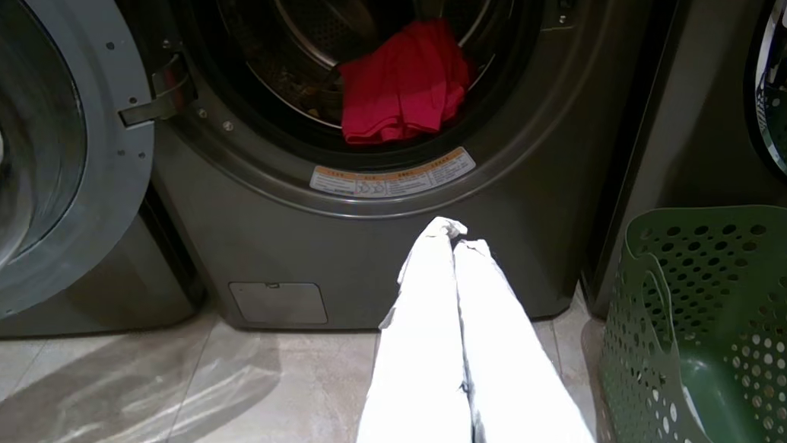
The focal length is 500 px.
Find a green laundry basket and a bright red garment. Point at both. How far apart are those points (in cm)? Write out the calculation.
Green laundry basket: at (755, 355), depth ≈ 76.6 cm
Bright red garment: at (403, 81), depth ≈ 74.2 cm
Gap across the image ≈ 69.0 cm
Depth gap = 76.6 - 74.2 = 2.4 cm
Straight-line distance = sqrt(gap across the image^2 + depth gap^2) = sqrt(69.0^2 + 2.4^2) = 69.0 cm
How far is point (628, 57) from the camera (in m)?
0.60
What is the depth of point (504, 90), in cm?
64.9
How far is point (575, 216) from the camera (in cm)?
76.5
